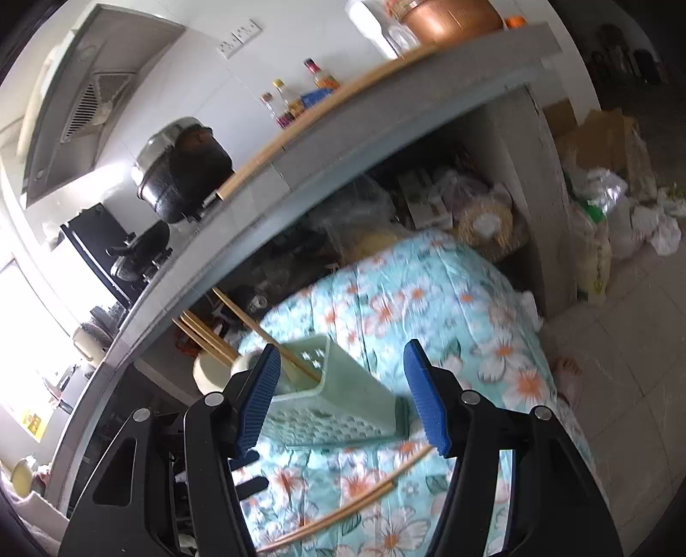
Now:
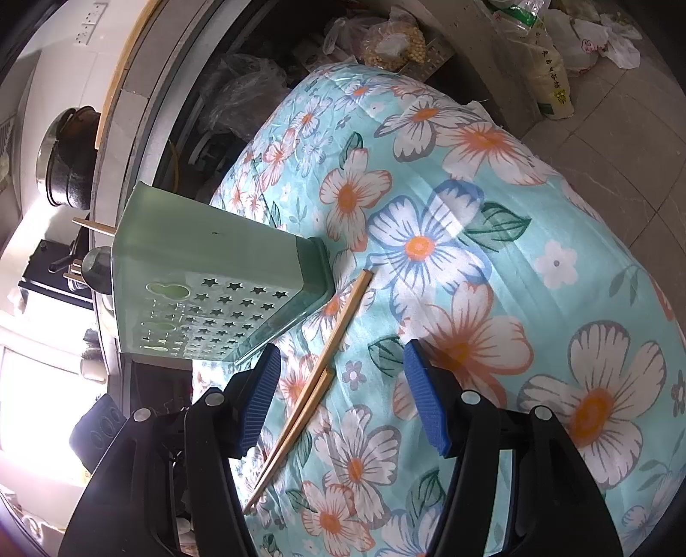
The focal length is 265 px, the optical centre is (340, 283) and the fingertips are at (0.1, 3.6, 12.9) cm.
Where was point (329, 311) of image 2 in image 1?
[403, 450]
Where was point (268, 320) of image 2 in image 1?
[353, 439]
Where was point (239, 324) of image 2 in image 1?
[331, 435]
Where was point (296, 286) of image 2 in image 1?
[390, 430]
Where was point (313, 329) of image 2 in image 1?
[387, 456]
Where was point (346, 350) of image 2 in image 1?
[409, 475]
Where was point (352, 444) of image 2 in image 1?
[394, 527]
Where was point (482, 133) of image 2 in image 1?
[529, 380]
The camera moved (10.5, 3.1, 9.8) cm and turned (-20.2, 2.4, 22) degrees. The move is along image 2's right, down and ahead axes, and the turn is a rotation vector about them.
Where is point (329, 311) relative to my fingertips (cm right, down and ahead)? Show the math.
Same point in image 1: (403, 450)
Lens distortion: too large to triangulate
Depth ~ 17.4 cm
Right of the camera = (x - centre x) * depth / focal length = (329 - 340) * 17.4 / 265 = -0.7 cm
Down from the camera = (y - centre y) * depth / focal length = (311 - 283) * 17.4 / 265 = 1.8 cm
Offset = (right, down, depth) - fingertips = (-0.7, 1.8, 17.4) - (0.1, 3.6, 12.9) = (-0.8, -1.8, 4.5) cm
Between the fingers? no
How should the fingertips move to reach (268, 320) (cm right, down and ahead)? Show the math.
Same point in image 1: (353, 439)
Lens distortion: too large to triangulate
Depth ~ 20.4 cm
Right of the camera ~ -5.7 cm
Down from the camera ~ 3.0 cm
Offset = (right, down, depth) - fingertips = (-5.7, 3.0, 20.4) - (0.1, 3.6, 12.9) = (-5.8, -0.6, 7.5) cm
Between the fingers? no
